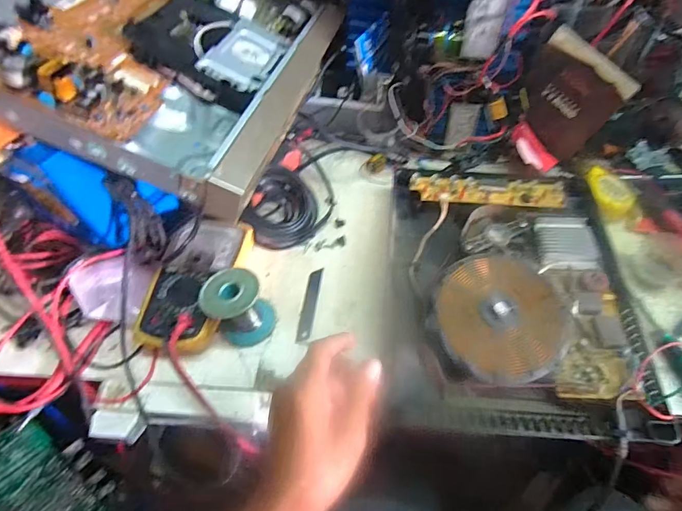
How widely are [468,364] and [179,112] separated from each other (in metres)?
0.40

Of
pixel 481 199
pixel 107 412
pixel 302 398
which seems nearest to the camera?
pixel 302 398

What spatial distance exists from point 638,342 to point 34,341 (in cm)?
65.6

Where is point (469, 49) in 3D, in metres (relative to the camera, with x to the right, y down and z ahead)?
(0.152, -0.241, 0.455)

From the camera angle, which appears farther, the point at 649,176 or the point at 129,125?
the point at 649,176

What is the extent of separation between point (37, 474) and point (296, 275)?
40.9 cm

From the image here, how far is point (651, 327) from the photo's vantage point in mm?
420

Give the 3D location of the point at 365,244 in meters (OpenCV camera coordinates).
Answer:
(0.034, -0.014, 0.529)

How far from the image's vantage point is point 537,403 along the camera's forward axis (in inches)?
15.08

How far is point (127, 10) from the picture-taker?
1.597ft

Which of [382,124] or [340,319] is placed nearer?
[340,319]

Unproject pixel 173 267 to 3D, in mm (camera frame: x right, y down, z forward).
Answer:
(-191, 14, 488)

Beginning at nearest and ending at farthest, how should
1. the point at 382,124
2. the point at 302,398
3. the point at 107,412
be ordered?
the point at 302,398 < the point at 107,412 < the point at 382,124

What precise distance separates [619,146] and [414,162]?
0.31 meters

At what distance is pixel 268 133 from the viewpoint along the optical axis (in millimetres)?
405

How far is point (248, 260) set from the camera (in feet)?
1.72

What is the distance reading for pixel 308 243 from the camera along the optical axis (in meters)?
0.54

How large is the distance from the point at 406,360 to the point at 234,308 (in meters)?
0.19

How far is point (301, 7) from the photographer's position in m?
0.59

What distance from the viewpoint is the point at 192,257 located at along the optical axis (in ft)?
1.60

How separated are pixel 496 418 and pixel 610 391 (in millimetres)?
115

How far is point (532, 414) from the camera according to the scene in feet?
1.22

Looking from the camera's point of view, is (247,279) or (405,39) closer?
(247,279)
